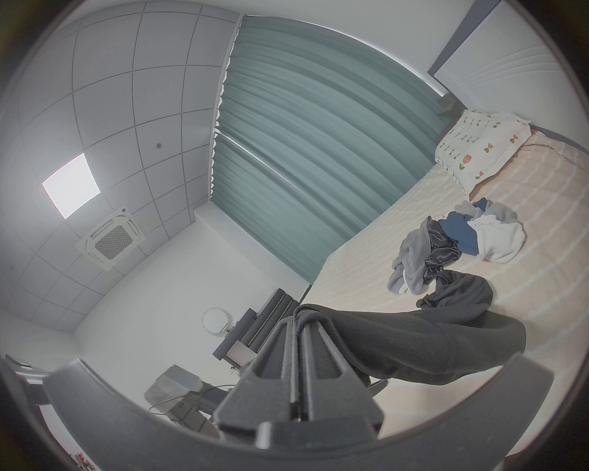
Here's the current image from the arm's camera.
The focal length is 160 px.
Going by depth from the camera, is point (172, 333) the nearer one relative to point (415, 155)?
no
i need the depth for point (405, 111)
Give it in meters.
about 0.95 meters
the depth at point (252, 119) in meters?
about 1.67 meters
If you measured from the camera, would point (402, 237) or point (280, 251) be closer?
point (402, 237)
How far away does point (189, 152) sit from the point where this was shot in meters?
about 1.95 meters
